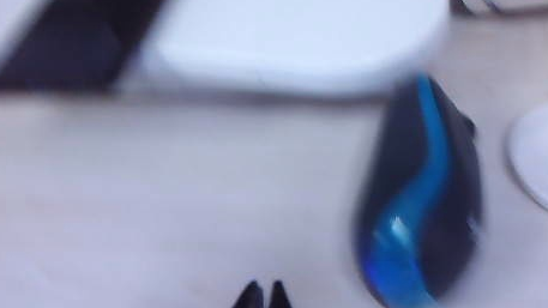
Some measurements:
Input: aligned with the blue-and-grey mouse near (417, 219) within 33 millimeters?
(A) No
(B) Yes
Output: A
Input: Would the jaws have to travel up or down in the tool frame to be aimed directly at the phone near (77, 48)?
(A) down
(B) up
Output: A
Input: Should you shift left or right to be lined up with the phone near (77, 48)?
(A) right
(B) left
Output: B
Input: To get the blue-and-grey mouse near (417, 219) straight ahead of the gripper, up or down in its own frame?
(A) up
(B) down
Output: B
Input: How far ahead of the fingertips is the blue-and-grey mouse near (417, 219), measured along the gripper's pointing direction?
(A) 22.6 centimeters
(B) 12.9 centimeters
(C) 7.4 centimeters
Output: C
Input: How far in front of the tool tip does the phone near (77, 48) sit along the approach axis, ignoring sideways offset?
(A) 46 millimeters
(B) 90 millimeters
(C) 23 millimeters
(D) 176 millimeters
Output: D
